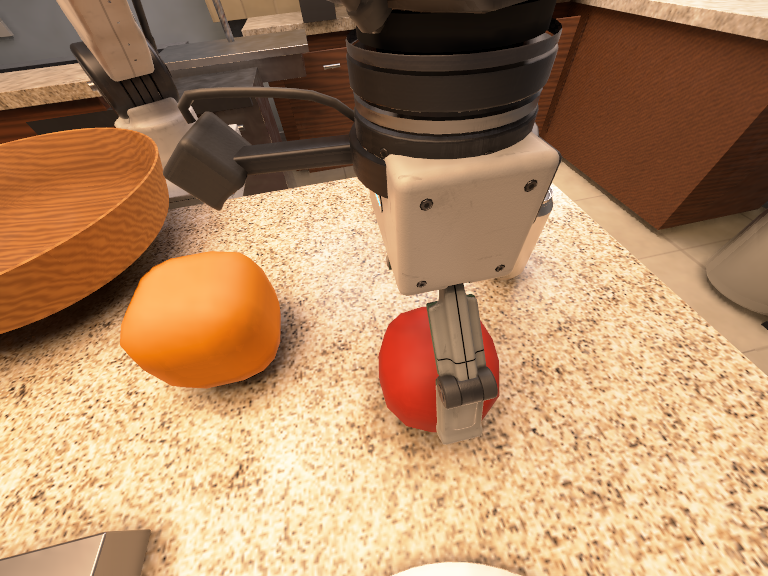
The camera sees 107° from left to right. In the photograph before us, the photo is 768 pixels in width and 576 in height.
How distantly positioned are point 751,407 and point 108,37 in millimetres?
985

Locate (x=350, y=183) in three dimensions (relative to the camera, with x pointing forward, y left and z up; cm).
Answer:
(59.1, 7.0, 21.8)

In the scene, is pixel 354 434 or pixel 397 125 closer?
pixel 397 125

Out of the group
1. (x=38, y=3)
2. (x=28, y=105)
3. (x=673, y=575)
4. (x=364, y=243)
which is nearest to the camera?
(x=673, y=575)

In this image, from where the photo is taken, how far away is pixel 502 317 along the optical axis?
367mm

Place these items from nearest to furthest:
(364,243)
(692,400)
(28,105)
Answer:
(692,400) < (364,243) < (28,105)

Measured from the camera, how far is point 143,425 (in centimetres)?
31.1

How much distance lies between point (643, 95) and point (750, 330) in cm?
136.3

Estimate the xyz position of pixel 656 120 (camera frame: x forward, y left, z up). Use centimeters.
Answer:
(159.9, -153.7, 94.5)

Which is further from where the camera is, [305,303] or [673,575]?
[305,303]

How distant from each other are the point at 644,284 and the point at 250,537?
53.7 cm

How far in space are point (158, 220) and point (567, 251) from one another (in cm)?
62.8

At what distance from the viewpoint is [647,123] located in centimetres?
164.7

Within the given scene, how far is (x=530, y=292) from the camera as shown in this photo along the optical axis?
0.39 metres

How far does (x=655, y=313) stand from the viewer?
0.36m

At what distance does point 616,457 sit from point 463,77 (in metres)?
0.35

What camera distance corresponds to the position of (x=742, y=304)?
1.36m

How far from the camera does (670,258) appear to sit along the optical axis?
5.313ft

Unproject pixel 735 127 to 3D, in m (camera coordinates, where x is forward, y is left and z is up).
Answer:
(1.296, -1.607, 0.734)

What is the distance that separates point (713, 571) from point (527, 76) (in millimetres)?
373

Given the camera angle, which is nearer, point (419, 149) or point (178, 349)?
point (419, 149)

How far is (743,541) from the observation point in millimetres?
225

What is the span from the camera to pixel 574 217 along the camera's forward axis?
479 mm
